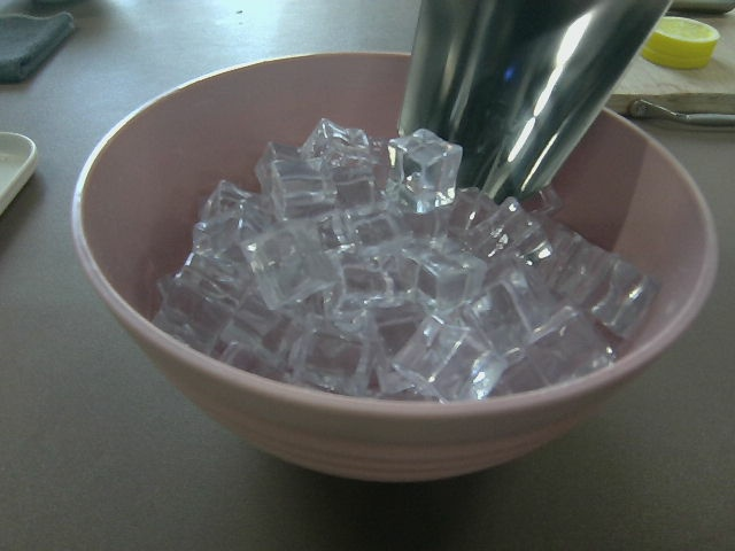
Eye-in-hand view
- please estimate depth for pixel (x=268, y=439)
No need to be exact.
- 134 mm
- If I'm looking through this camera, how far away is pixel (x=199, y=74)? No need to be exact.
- 451 mm
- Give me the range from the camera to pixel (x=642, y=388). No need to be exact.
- 235 mm
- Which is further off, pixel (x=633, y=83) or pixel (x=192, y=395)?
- pixel (x=633, y=83)
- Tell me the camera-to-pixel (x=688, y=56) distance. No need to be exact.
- 424 mm
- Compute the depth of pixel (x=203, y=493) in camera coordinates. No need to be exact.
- 200 mm
